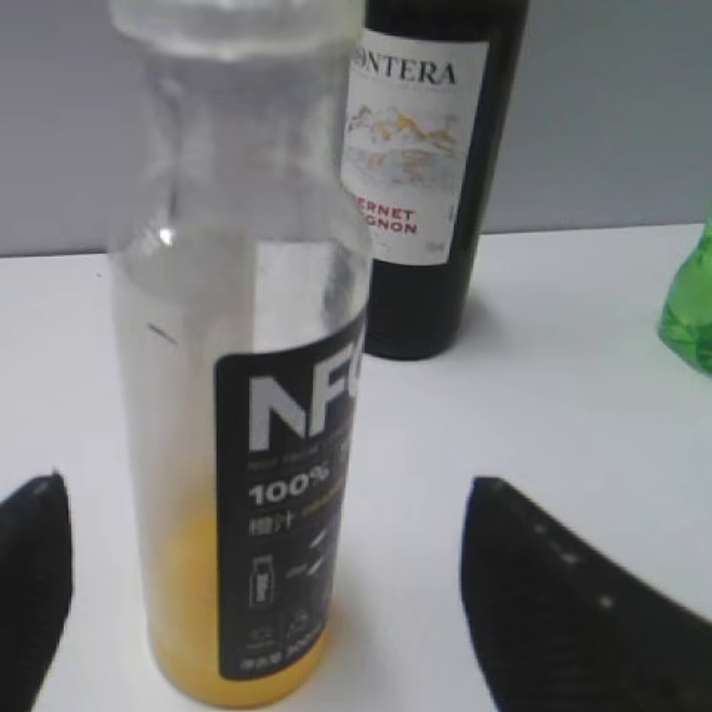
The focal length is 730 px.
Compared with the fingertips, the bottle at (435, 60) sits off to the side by 6 cm right.
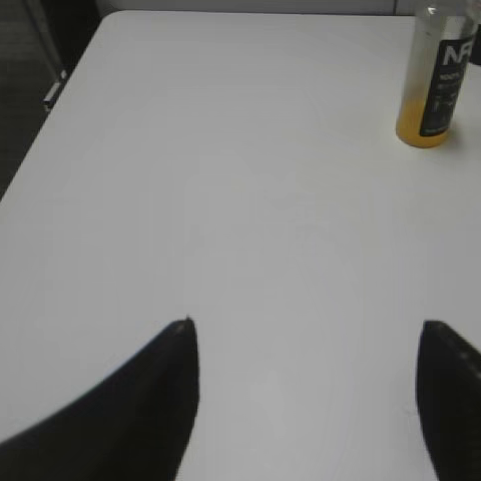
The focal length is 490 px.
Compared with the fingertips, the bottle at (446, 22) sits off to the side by 12 cm right.
